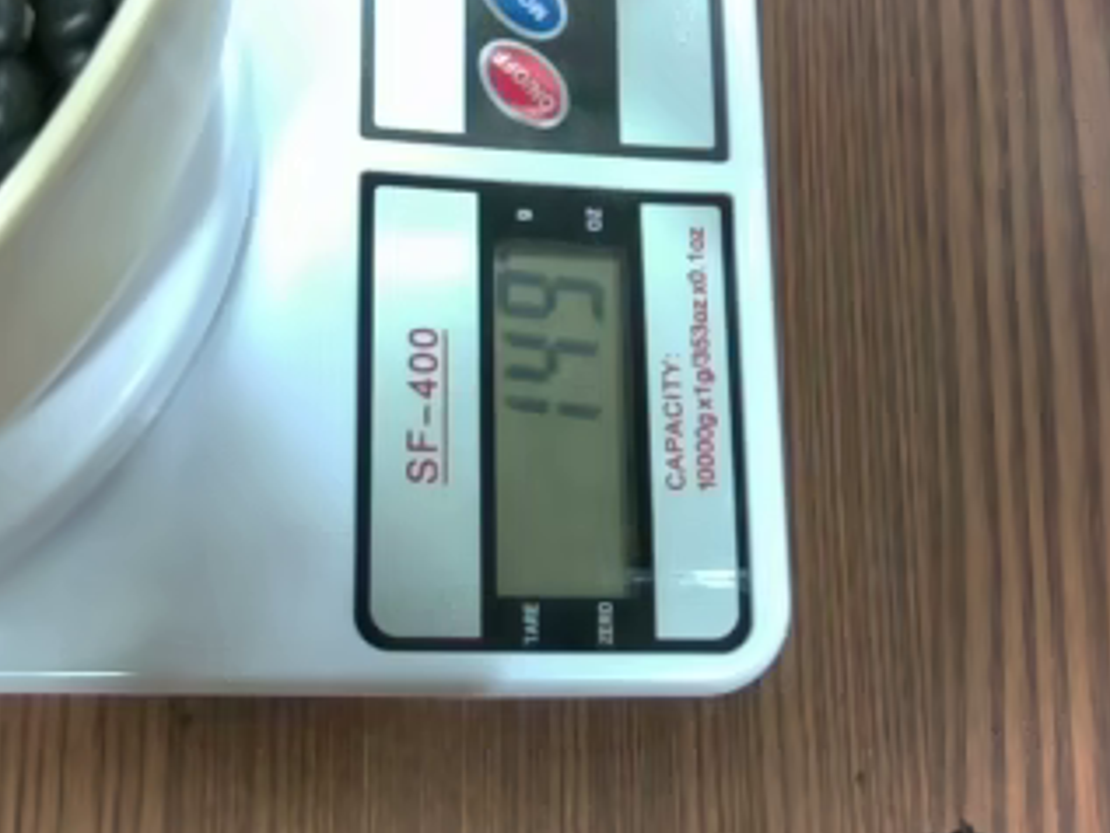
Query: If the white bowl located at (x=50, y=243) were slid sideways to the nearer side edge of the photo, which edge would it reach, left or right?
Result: left
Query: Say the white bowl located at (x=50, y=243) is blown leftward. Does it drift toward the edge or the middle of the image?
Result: the edge
